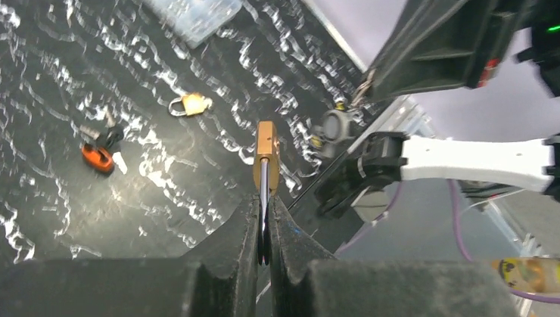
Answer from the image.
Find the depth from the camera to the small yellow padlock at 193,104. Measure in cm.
56.6
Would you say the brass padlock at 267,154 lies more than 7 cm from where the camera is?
yes
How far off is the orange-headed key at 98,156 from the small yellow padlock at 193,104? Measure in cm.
18.4
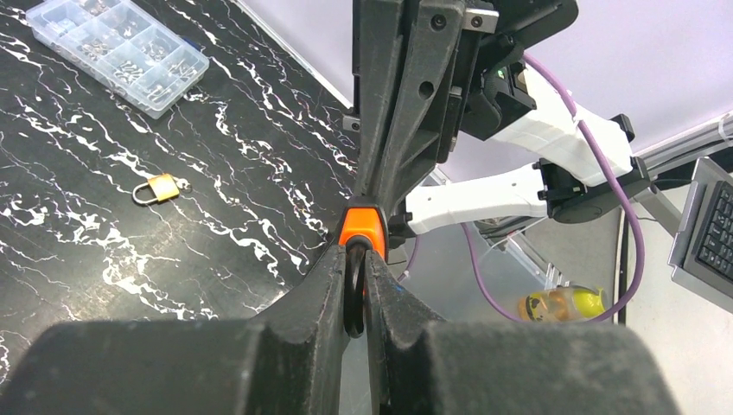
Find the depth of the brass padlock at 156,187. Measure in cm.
53.3
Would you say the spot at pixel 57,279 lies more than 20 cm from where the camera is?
yes
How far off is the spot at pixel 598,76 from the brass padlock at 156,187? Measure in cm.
70.4
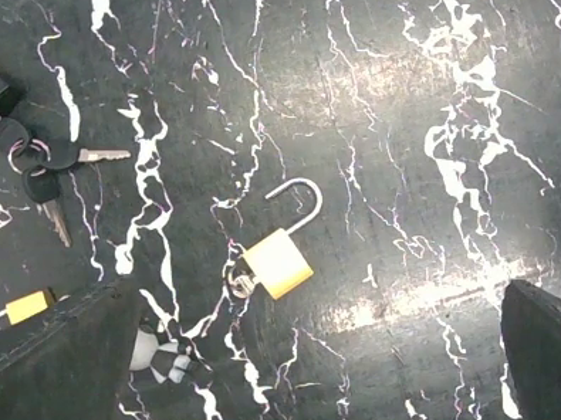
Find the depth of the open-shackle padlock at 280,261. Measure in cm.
38.9
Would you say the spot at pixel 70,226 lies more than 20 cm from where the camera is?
yes
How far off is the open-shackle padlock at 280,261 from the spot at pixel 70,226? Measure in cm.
13.8
